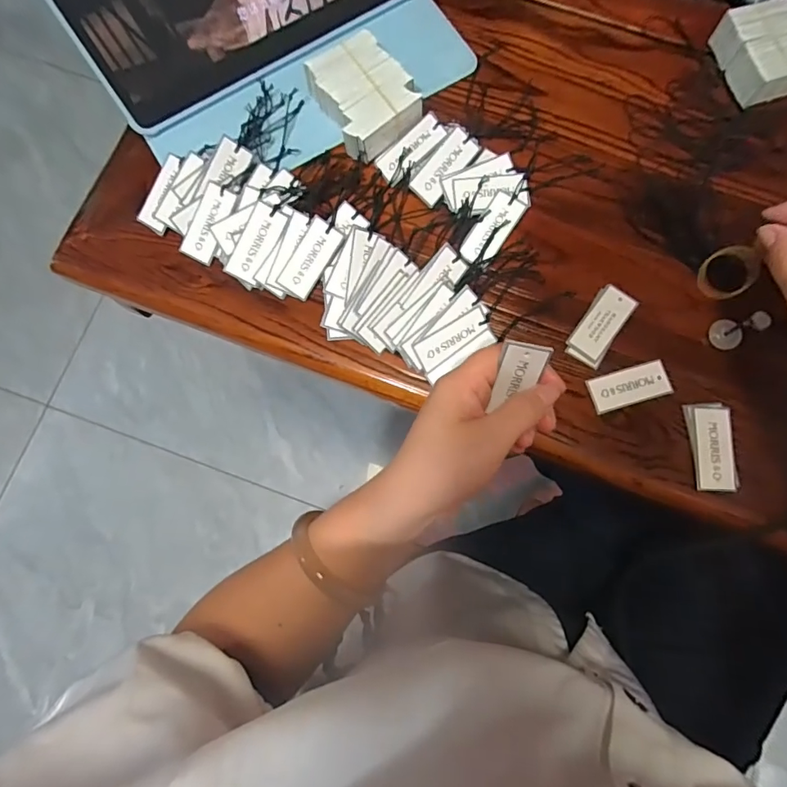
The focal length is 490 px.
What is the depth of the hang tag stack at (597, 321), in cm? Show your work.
Edges: (623, 292), (579, 361)
Real span ≈ 6.0 cm
Apparent span = √((623 - 579)² + (361 - 292)²) = 82 px
Depth = focal length · real span / apparent span = 490 · 6.0 / 82 = 35.9 cm
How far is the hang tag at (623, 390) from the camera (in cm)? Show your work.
Edges: (590, 398), (667, 375)
Real span ≈ 5.7 cm
Apparent span = √((667 - 590)² + (398 - 375)²) = 80 px
Depth = focal length · real span / apparent span = 490 · 5.7 / 80 = 34.9 cm
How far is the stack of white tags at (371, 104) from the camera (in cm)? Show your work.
Edges: (334, 45), (394, 143)
Real span ≈ 8.9 cm
Apparent span = √((394 - 334)² + (143 - 45)²) = 115 px
Depth = focal length · real span / apparent span = 490 · 8.9 / 115 = 37.9 cm
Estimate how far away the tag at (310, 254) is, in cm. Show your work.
Edges: (328, 224), (286, 293)
Real span ≈ 6.0 cm
Apparent span = √((328 - 286)² + (293 - 224)²) = 81 px
Depth = focal length · real span / apparent span = 490 · 6.0 / 81 = 36.3 cm
